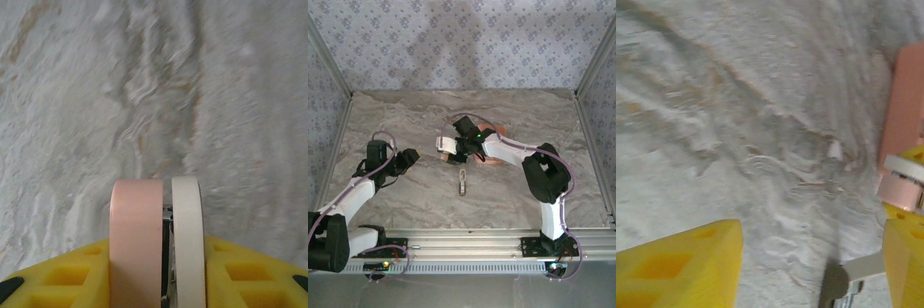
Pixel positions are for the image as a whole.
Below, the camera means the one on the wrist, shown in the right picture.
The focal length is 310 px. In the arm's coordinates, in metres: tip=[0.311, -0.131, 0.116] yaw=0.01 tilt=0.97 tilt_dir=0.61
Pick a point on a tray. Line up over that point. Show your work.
Tray: pixel (922, 100)
Going straight down, the gripper lands at: (660, 193)
Offset right in the image ≈ 0.250 m
Offset up in the image ≈ 0.067 m
Image right, in the arm's axes = (cos(yaw), sin(yaw)) = (cos(0.01), sin(0.01)) = (1.000, 0.010)
Image up, in the arm's axes = (-sin(yaw), cos(yaw)) = (-0.010, 1.000)
Move = offset right × image right + offset up × image up = 0.250 × (1.000, 0.010) + 0.067 × (-0.010, 1.000) = (0.249, 0.070) m
Target = tip + move = (0.311, -0.131) + (0.249, 0.070) = (0.560, -0.061) m
Length of the move = √(0.249² + 0.070²) = 0.259 m
Lined up before the move (within 0.02 m)? 0.259 ≥ 0.02, so no
